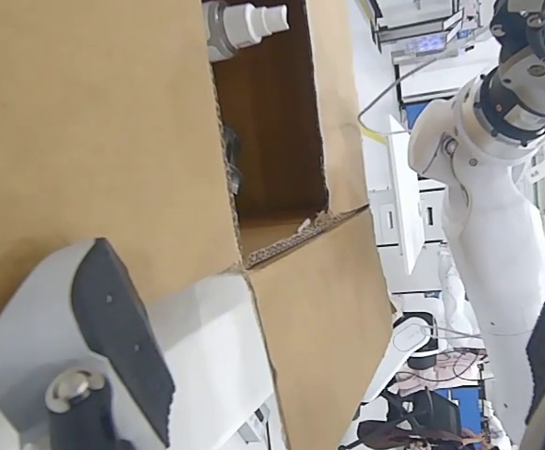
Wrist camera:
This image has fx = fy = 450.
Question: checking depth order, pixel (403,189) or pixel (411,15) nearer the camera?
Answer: pixel (403,189)

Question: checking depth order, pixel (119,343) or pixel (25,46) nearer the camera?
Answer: pixel (119,343)

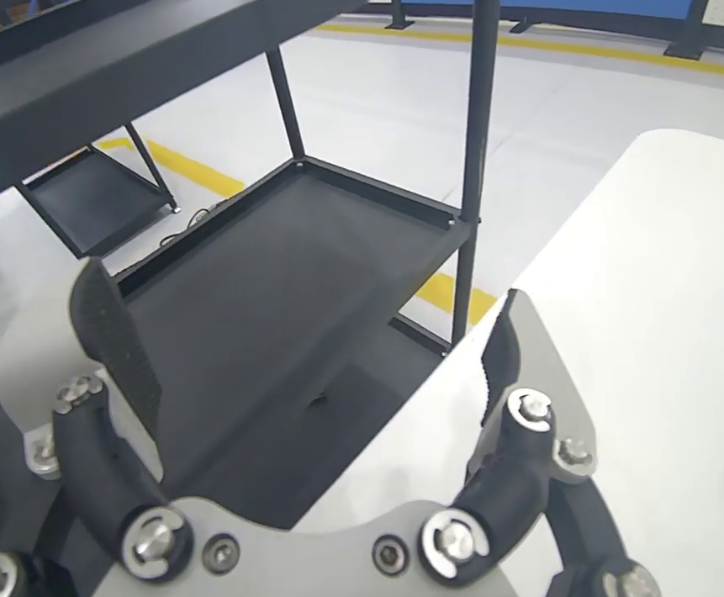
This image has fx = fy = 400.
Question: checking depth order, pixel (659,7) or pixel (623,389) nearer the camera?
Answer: pixel (623,389)

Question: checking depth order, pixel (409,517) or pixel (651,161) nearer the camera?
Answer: pixel (409,517)

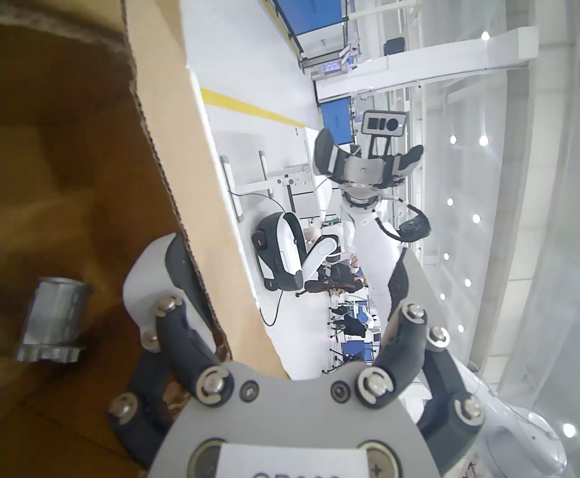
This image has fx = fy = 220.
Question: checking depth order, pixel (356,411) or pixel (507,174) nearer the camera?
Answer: pixel (356,411)

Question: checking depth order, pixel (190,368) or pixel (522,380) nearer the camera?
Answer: pixel (190,368)

